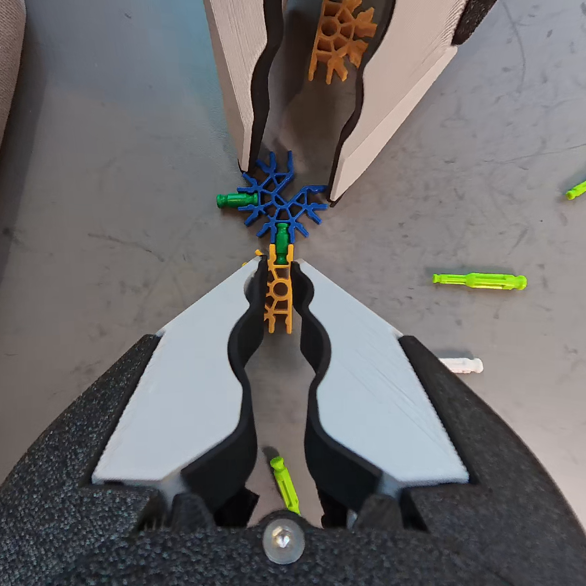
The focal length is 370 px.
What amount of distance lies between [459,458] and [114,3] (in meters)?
0.21

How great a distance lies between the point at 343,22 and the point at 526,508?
0.18 m

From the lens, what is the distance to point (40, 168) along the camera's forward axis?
6.38 inches

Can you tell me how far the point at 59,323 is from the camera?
0.16 metres

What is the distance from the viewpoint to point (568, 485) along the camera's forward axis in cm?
16.4

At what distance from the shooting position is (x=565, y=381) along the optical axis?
0.16 meters

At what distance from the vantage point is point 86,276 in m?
0.16

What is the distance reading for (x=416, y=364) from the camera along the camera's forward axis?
88 millimetres

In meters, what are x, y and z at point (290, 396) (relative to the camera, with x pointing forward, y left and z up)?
(0.165, 0.002, -0.047)

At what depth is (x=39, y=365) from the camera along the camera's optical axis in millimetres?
164

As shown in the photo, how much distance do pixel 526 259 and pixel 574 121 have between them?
6.0 centimetres

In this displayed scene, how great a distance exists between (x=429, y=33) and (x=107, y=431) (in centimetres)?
13.0

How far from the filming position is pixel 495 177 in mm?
161

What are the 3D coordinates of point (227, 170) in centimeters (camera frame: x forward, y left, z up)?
(16.2, 2.9, 5.3)

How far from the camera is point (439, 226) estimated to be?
0.532ft

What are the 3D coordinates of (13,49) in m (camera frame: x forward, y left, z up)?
(0.148, 0.112, 0.097)
